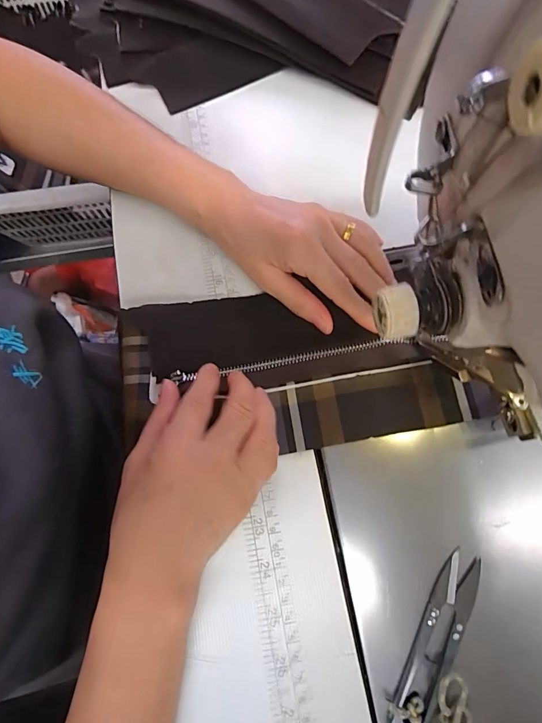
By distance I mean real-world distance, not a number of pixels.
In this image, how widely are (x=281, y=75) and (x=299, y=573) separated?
0.396m

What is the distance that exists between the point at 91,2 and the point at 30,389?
1.298 feet

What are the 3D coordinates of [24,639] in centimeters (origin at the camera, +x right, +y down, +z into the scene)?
(-13.9, 15.7, 21.5)

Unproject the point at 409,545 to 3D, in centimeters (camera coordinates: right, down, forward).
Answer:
(12.7, 16.9, 35.1)

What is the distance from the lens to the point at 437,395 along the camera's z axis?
0.262 m

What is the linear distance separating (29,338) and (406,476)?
33.2cm

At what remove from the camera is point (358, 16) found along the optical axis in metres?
0.329

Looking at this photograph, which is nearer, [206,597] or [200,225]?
[206,597]

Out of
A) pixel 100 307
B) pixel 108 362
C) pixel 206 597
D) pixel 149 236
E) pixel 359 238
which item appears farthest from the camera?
pixel 100 307

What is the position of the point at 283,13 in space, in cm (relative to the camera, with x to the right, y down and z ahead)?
(1.0, -28.5, 33.5)

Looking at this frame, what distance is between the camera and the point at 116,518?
0.206m

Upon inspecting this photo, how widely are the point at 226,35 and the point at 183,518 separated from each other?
388 millimetres

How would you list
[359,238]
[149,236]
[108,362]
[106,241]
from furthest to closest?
[106,241] → [108,362] → [149,236] → [359,238]

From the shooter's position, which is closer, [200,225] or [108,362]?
[200,225]

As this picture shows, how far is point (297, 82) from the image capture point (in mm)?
352

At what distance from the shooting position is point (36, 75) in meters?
0.282

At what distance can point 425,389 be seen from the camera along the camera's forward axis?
0.264 m

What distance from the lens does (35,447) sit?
0.216 m

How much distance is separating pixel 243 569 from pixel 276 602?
0.027m

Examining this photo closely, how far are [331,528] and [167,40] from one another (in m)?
0.419

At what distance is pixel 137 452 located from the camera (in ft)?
0.728

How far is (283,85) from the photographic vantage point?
355mm

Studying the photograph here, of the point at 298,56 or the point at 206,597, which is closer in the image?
the point at 206,597
